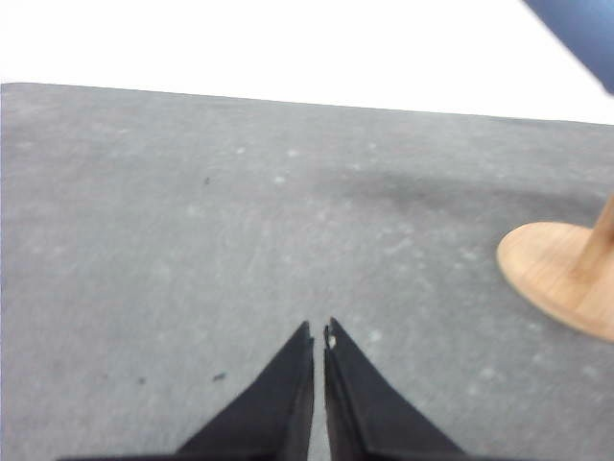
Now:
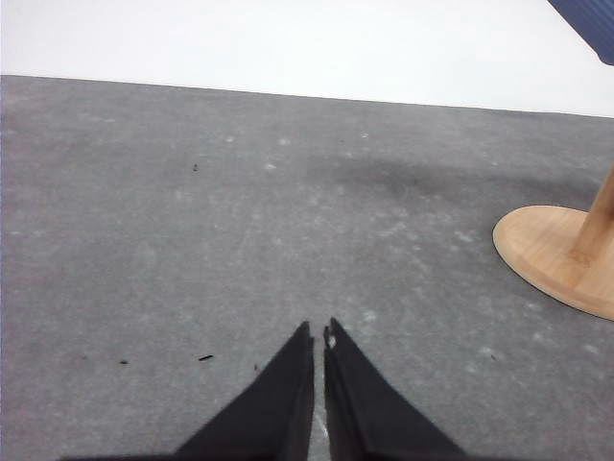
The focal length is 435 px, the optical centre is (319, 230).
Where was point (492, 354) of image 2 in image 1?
[493, 376]
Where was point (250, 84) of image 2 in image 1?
[260, 93]
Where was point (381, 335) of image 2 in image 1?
[386, 355]
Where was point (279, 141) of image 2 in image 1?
[288, 153]
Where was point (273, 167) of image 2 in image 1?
[283, 180]
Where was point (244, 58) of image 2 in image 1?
[254, 66]
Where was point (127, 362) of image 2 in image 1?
[145, 381]
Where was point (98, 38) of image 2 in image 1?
[111, 47]
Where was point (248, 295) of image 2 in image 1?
[259, 314]
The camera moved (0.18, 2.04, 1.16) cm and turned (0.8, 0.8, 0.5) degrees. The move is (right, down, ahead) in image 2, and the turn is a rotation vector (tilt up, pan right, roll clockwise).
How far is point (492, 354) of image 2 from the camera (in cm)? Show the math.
Same point in image 1: (493, 376)
Lens distortion: small
Without the rotation = (493, 376) rotated by (-0.8, -0.8, -0.5) degrees = (488, 380)
Parallax in y = 380 - 354 = 26 px
Pixels from centre = 380 - 230 = 150 px
Depth = (focal length * move down - pixels from centre * move ahead) / parallax = (435 * 2.04 - 150 * 1.16) / 26 = (887.4 - 174) / 26 = 713.4 / 26 = 27.4 cm
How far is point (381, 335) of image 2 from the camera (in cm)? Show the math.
Same point in image 1: (386, 355)
Lens distortion: small
Without the rotation = (386, 355) rotated by (-0.8, -0.8, -0.5) degrees = (381, 361)
Parallax in y = 361 - 335 = 26 px
Pixels from centre = 361 - 230 = 131 px
Depth = (focal length * move down - pixels from centre * move ahead) / parallax = (435 * 2.04 - 131 * 1.16) / 26 = (887.4 - 151.96) / 26 = 735.44 / 26 = 28.3 cm
